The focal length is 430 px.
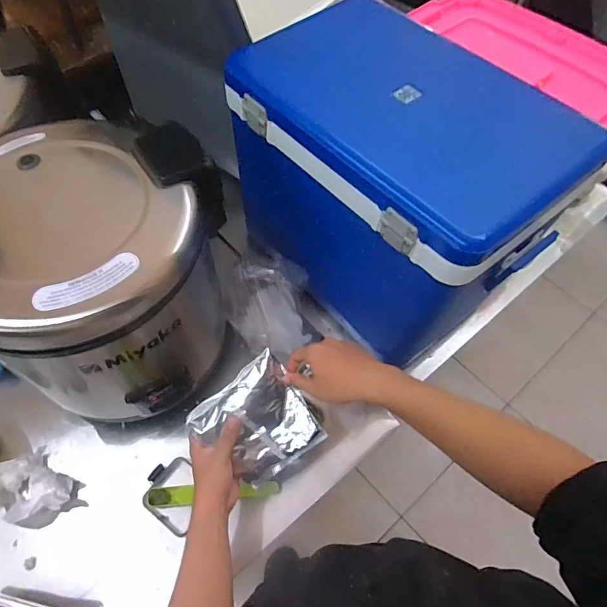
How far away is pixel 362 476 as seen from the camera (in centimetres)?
157.3

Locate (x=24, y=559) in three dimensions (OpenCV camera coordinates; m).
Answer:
(-0.459, 0.423, 0.629)

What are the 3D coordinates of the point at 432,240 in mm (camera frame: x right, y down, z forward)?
(152, -72, 537)

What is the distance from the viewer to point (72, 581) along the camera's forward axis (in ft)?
2.060

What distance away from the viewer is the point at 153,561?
0.641 meters

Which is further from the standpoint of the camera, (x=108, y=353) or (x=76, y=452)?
(x=76, y=452)

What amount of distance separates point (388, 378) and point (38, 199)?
0.529m

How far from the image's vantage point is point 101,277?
1.602 ft

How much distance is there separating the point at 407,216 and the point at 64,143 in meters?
0.500

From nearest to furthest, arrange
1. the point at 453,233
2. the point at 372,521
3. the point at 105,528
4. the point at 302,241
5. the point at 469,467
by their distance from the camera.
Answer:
the point at 469,467, the point at 453,233, the point at 105,528, the point at 302,241, the point at 372,521

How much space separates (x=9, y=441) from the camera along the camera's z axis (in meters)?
0.741

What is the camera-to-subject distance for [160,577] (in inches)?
24.74

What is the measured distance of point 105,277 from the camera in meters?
0.489

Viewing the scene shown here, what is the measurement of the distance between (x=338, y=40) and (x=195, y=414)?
60.0 cm

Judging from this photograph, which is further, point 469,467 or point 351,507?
point 351,507

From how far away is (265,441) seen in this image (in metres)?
0.577

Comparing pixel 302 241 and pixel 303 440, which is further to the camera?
pixel 302 241

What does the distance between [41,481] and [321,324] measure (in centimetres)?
58.7

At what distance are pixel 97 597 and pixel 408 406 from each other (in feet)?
1.938

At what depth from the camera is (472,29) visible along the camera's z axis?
966 millimetres

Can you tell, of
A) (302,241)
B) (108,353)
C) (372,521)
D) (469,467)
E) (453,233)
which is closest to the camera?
(469,467)

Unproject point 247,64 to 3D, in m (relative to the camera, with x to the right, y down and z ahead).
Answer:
(-0.087, -0.353, 0.672)

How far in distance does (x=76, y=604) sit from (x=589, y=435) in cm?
184.6
